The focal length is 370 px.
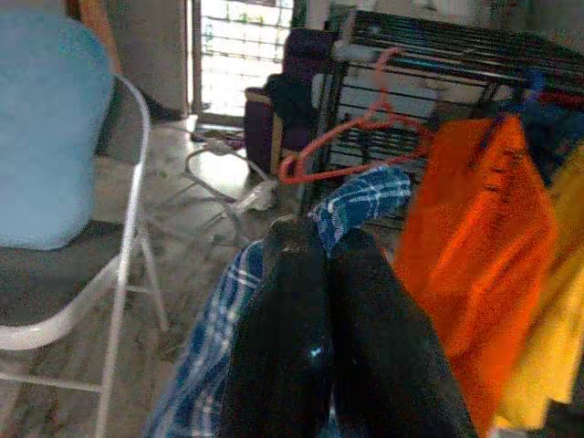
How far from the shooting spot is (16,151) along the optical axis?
26.40 inches

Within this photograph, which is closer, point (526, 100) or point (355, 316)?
point (355, 316)

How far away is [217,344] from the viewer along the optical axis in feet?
0.391

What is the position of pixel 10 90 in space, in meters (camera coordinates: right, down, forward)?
(-0.516, -0.230, 0.663)

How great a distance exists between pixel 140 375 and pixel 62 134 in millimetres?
613

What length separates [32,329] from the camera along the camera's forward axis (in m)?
0.546

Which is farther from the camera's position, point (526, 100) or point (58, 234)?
point (58, 234)

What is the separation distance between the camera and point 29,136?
668 millimetres

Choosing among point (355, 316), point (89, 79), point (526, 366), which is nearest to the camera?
point (355, 316)

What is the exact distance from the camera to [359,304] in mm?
66

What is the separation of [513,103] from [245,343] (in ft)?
2.206

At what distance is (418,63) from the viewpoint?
556 mm

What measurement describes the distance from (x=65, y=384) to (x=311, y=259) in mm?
865

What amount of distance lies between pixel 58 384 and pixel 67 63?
0.617m

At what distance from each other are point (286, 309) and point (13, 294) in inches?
28.46

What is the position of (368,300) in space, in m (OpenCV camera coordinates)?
(0.013, 0.015, 0.066)

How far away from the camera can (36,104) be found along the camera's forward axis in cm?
66.3

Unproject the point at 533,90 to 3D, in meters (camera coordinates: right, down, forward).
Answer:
(0.360, -0.195, 0.563)

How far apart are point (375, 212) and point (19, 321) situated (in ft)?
2.180

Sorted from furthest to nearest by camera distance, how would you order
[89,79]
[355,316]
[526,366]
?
[89,79] > [526,366] > [355,316]

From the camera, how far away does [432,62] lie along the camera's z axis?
21.88 inches

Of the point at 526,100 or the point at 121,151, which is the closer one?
the point at 526,100

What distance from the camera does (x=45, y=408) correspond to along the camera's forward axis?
32.89 inches
